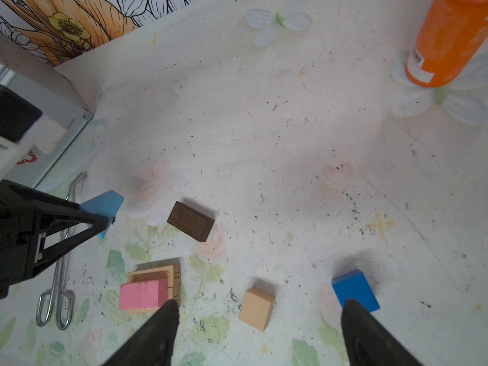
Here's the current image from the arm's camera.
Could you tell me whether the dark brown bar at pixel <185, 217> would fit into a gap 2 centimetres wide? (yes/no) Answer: No.
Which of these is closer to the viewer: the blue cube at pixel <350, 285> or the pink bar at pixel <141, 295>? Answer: The blue cube.
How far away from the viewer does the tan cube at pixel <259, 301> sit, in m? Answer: About 0.215 metres.
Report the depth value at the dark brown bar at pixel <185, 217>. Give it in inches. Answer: About 10.6 inches.
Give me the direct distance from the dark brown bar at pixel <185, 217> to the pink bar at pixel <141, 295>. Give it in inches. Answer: About 3.9 inches.
